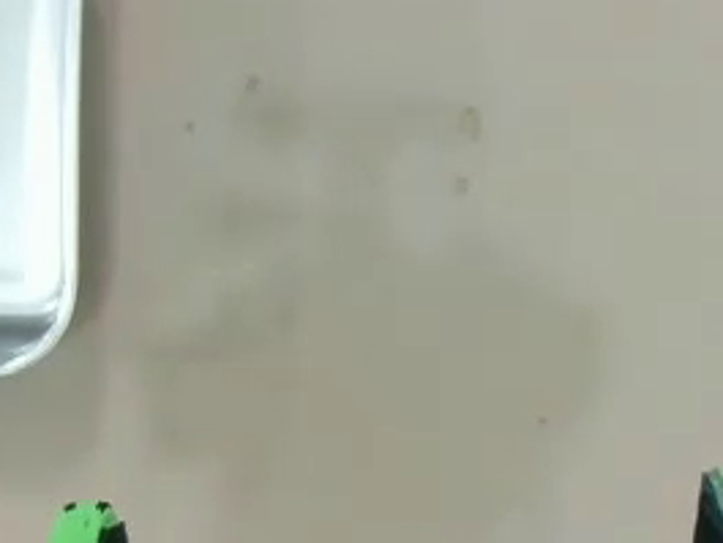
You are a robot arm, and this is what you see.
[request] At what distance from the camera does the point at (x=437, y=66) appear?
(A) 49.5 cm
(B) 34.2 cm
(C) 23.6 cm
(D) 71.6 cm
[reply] (B) 34.2 cm
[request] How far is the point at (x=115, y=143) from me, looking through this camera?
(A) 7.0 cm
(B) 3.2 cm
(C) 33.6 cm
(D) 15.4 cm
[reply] (C) 33.6 cm
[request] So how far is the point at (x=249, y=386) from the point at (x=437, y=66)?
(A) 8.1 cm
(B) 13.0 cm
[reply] (B) 13.0 cm
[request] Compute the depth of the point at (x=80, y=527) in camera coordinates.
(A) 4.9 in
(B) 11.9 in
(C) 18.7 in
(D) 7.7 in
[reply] (A) 4.9 in
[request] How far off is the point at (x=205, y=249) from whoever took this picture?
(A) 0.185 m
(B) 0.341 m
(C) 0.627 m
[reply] (B) 0.341 m
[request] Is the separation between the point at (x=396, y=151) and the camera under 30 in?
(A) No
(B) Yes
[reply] (B) Yes
